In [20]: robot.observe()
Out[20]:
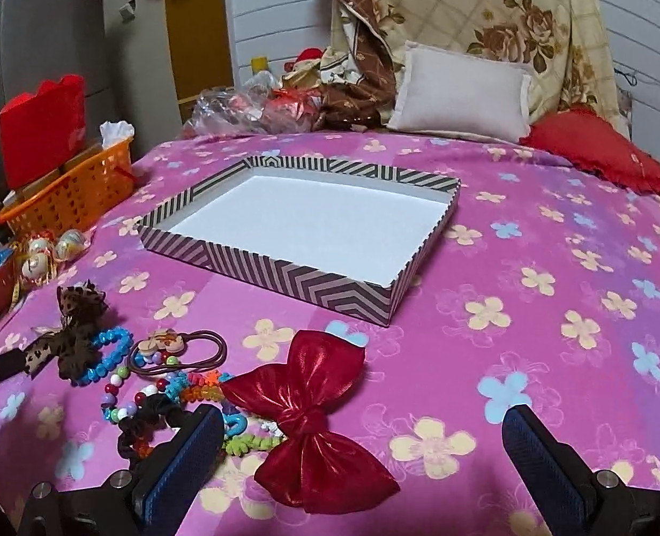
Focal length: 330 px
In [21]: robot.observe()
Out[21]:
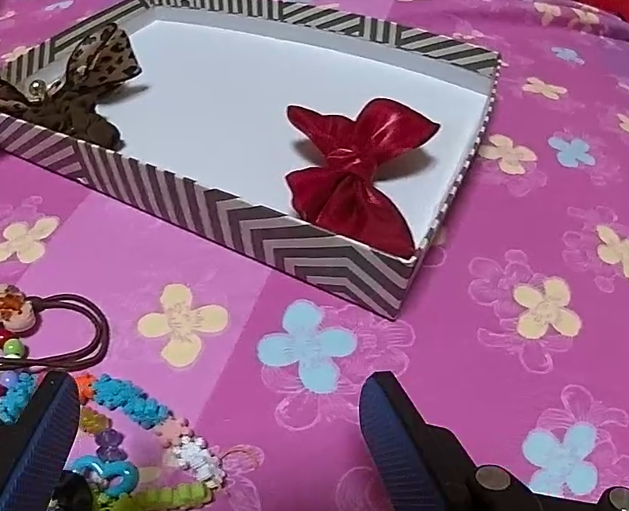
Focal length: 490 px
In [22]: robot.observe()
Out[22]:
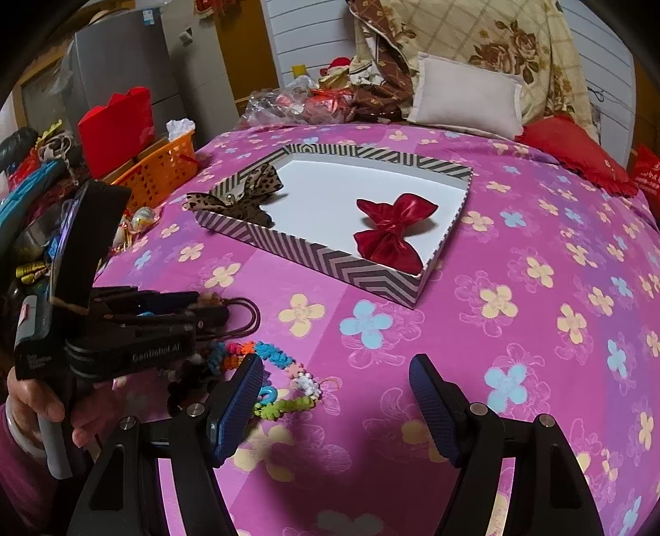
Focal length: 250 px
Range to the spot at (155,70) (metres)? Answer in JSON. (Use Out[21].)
{"answer_m": 0.354}
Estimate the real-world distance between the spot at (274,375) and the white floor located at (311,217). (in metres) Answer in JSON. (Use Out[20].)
{"answer_m": 0.233}
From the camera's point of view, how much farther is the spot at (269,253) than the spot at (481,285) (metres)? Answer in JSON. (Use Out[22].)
{"answer_m": 0.069}
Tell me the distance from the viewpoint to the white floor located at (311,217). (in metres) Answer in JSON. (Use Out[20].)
{"answer_m": 0.381}
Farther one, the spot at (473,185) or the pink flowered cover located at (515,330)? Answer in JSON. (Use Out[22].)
{"answer": "spot at (473,185)"}
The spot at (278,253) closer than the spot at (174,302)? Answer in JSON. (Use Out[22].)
{"answer": false}
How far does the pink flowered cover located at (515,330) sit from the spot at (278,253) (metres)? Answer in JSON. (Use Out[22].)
{"answer_m": 0.230}
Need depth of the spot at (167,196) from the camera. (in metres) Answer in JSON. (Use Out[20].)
{"answer_m": 0.540}
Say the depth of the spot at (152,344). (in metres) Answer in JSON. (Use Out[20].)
{"answer_m": 0.223}
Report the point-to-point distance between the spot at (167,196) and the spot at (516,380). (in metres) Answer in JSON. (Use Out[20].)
{"answer_m": 0.585}
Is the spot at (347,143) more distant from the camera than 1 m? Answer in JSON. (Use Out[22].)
{"answer": false}
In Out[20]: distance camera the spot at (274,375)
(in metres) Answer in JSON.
{"answer_m": 0.181}
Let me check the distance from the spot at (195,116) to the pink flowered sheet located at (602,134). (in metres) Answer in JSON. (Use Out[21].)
{"answer_m": 0.307}
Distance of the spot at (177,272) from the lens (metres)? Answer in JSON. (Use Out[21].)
{"answer_m": 0.219}
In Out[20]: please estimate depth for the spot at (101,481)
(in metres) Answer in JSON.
{"answer_m": 0.143}
